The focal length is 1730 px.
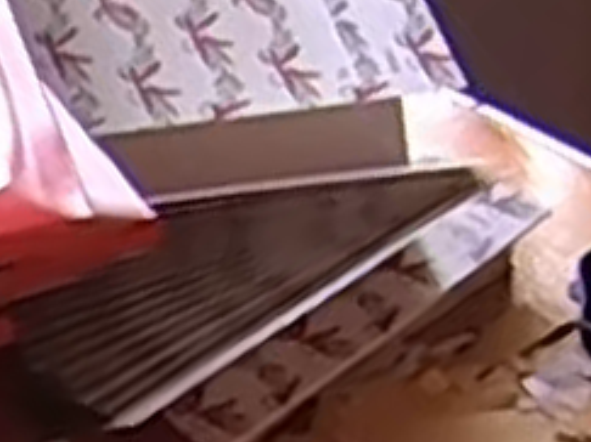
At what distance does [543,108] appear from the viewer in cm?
195.6

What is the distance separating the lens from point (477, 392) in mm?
656

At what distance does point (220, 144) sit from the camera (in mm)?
608

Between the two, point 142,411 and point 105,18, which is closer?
point 142,411

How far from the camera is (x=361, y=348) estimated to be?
0.640 meters

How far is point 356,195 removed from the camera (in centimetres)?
60.9

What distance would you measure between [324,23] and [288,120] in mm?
51

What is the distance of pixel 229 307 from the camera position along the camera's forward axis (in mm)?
599

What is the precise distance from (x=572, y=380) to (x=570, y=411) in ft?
0.059

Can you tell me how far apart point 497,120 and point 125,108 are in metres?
0.273

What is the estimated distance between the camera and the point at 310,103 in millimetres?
616

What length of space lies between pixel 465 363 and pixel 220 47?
0.509 feet

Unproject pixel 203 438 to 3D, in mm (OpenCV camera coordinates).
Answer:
(-33, 77, 611)

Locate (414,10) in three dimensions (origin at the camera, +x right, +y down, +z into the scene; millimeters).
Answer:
(45, -79, 660)

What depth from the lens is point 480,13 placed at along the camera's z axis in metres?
1.857

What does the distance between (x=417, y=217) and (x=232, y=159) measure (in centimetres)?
6.8

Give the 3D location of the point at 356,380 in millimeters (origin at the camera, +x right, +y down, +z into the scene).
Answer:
(23, 61, 669)

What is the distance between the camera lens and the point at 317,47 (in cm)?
63.7

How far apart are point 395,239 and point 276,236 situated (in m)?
0.043
